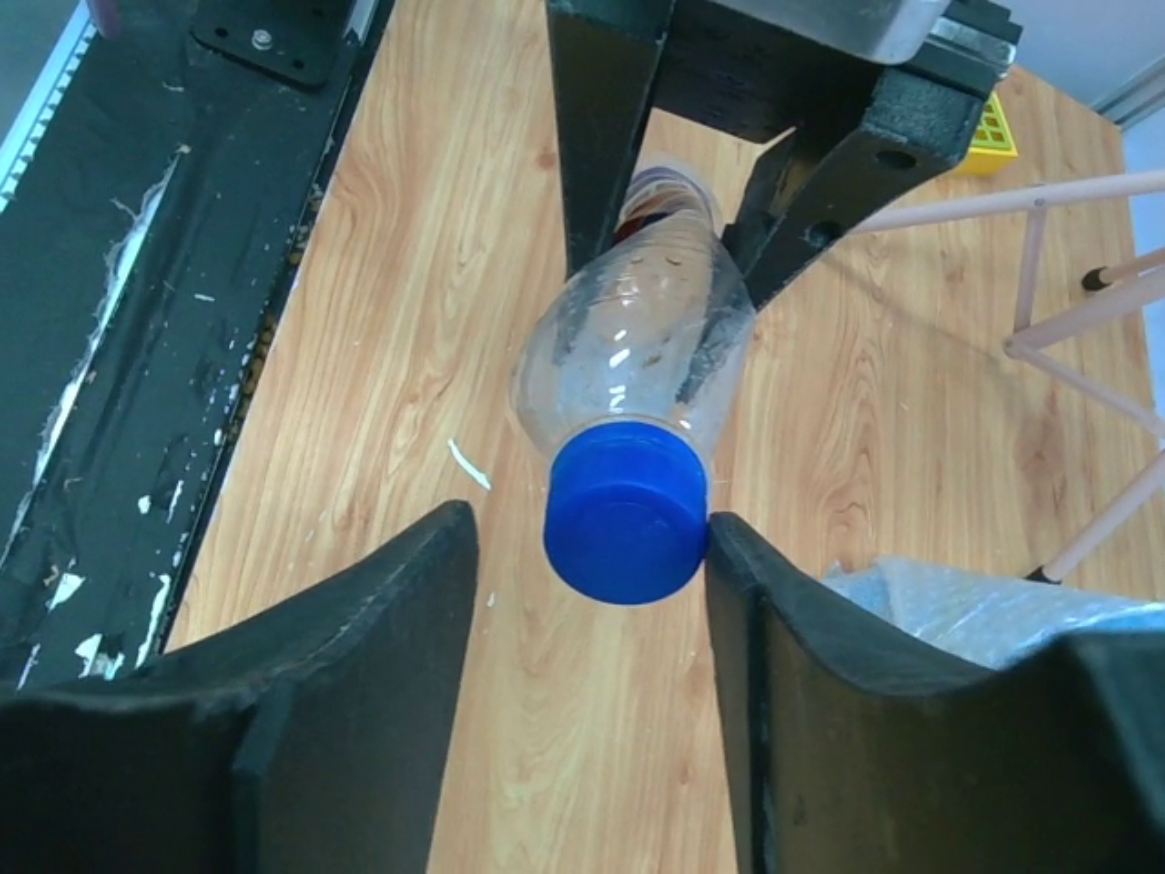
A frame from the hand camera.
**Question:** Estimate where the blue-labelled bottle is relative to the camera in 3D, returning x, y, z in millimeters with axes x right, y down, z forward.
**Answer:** (2, -13, 157)

